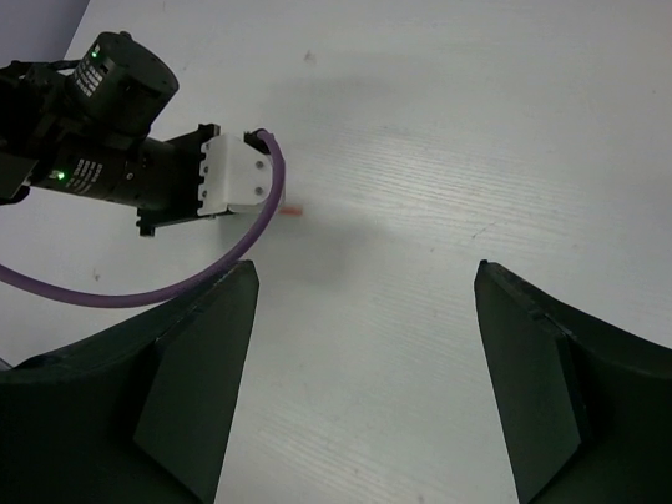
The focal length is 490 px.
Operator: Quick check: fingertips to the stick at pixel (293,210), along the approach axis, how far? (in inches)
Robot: Only counting the approach direction, the stick at pixel (293,210) is forward of the fingertip plane by 8.8 inches.
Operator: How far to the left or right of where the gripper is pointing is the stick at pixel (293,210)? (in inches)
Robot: Taken left-right from the claw, the stick at pixel (293,210) is located 2.7 inches left.
